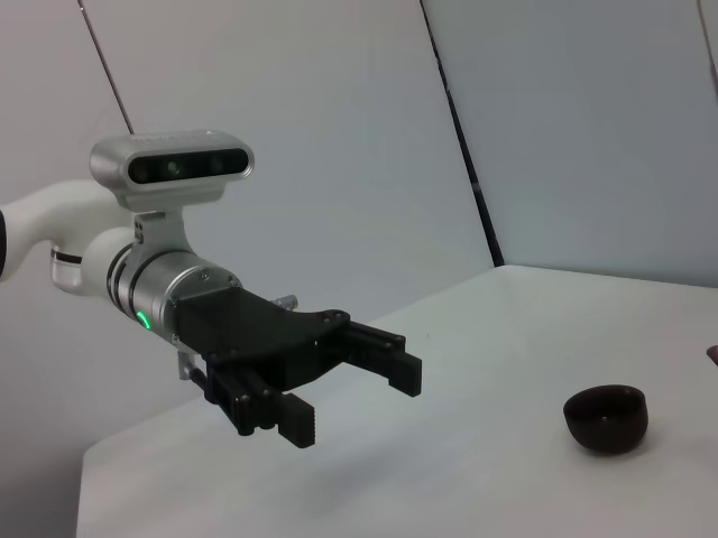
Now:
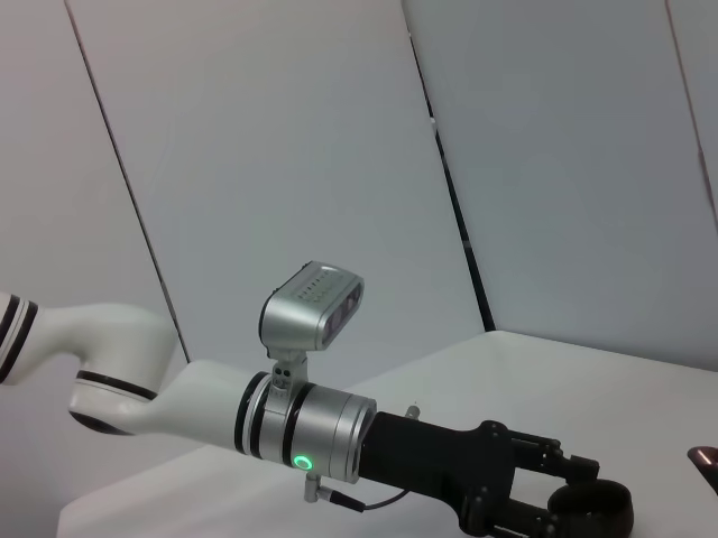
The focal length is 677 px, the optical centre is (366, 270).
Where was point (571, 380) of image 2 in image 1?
[581, 307]
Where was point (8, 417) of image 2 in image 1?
[26, 364]
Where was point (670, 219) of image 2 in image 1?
[679, 138]
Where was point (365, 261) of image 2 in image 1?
[371, 201]
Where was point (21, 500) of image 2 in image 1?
[45, 445]
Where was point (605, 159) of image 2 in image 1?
[612, 81]
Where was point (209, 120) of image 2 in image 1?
[207, 60]
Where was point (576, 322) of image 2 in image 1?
[584, 251]
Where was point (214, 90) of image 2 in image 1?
[211, 29]
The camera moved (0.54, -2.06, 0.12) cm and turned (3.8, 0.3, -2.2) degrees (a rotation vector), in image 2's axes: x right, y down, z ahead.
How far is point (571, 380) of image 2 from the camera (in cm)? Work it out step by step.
Same point in image 1: (581, 307)
Lens distortion: small
Without the rotation = (581, 307) rotated by (-3.8, -0.3, 2.2) degrees = (576, 360)
Parallax in y = 360 - 380 = -20 px
Pixels from centre = 360 - 270 = 90 px
Depth = (focal length * move down - pixels from centre * move ahead) / parallax = (677 * (-2.06) - 90 * 0.12) / (-20) = (-1394.62 - 10.8) / (-20) = -1405.42 / (-20) = 70.3 cm
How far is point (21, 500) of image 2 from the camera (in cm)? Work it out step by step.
Same point in image 1: (45, 445)
Lens distortion: small
Without the rotation = (45, 445) rotated by (-3.8, -0.3, 2.2) degrees = (27, 481)
Parallax in y = 481 - 500 = -19 px
Pixels from centre = 481 - 270 = 211 px
Depth = (focal length * move down - pixels from centre * move ahead) / parallax = (677 * (-2.06) - 211 * 0.12) / (-19) = (-1394.62 - 25.32) / (-19) = -1419.94 / (-19) = 74.7 cm
